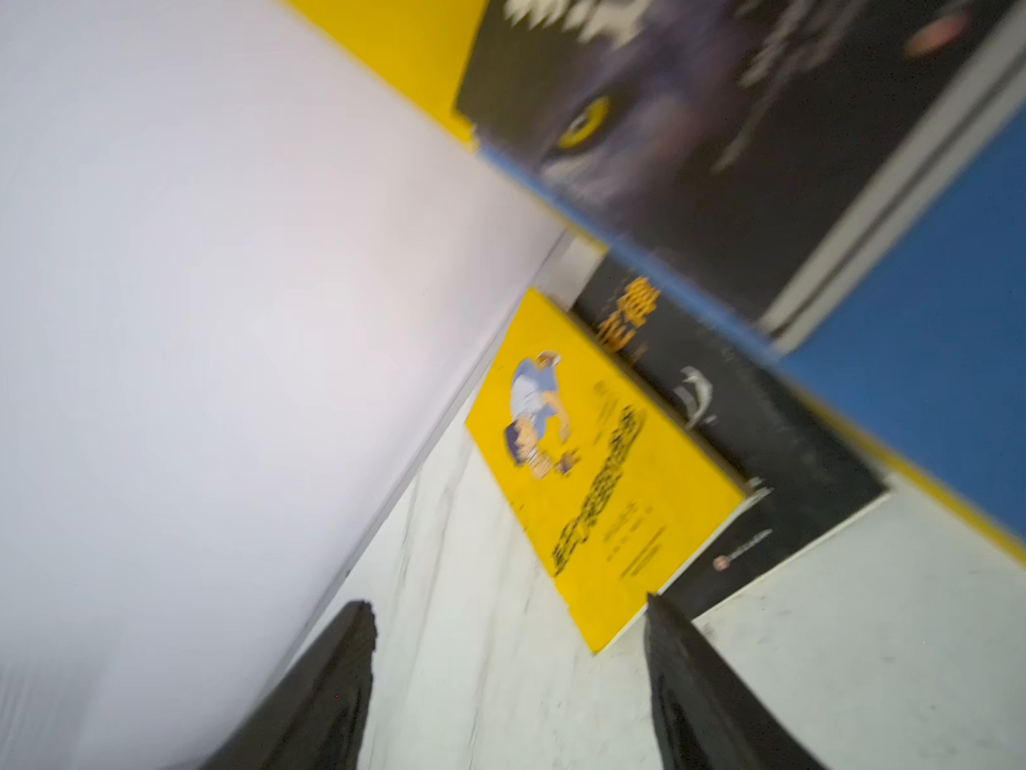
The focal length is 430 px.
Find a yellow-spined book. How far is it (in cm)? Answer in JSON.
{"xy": [619, 495], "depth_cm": 27.6}
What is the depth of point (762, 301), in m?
0.124
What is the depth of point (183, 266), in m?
0.295
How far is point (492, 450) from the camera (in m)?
0.380
